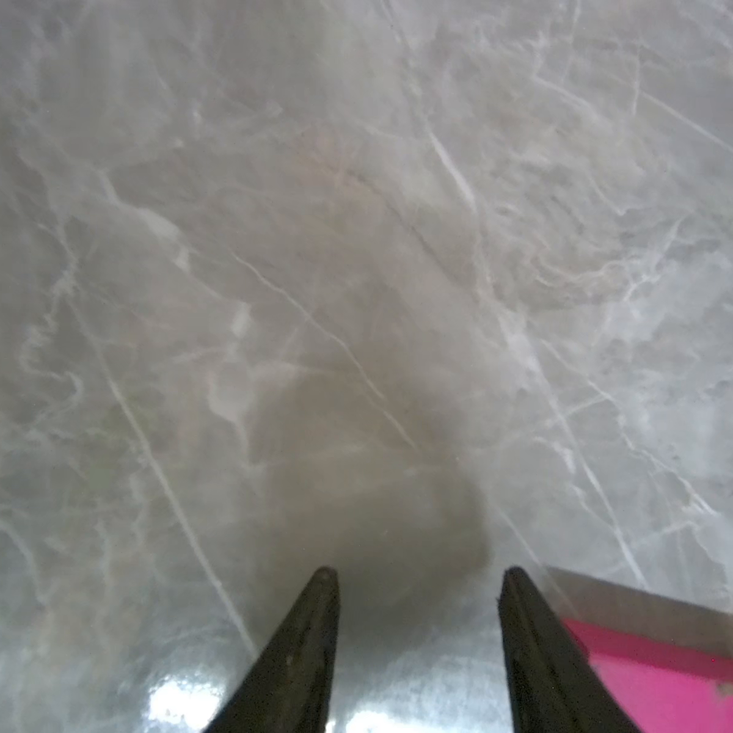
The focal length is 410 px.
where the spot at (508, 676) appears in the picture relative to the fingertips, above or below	below
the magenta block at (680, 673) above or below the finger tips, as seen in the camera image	below
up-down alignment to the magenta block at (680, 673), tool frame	0.022 metres down
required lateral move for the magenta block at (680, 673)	right
